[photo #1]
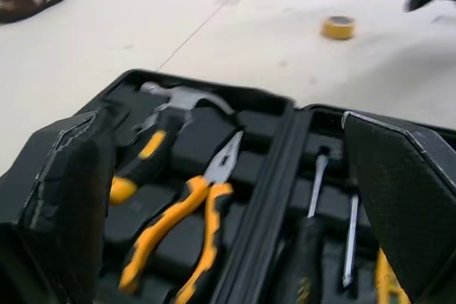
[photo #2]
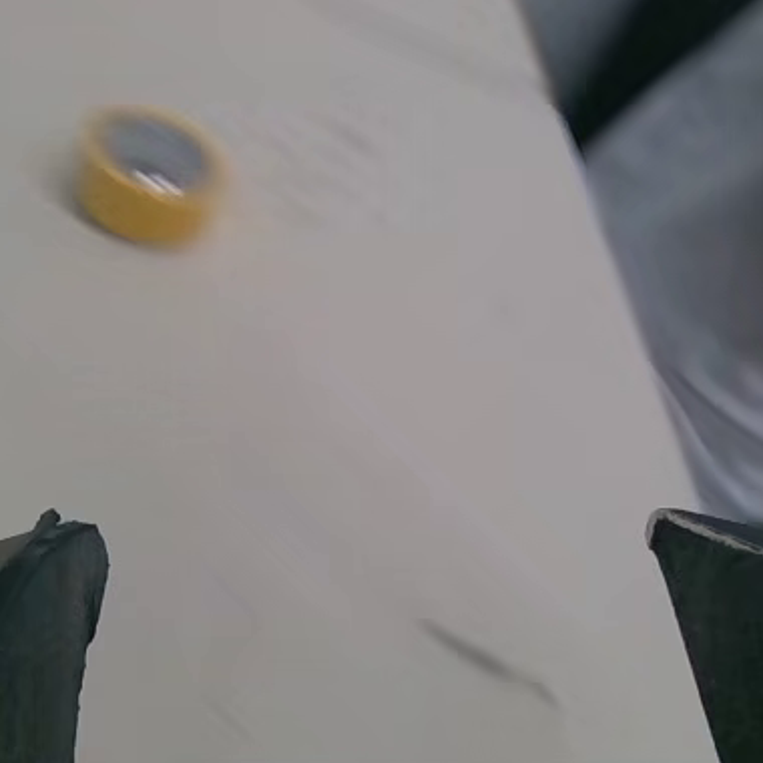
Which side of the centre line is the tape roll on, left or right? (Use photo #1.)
Right.
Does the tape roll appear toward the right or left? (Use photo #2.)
Left.
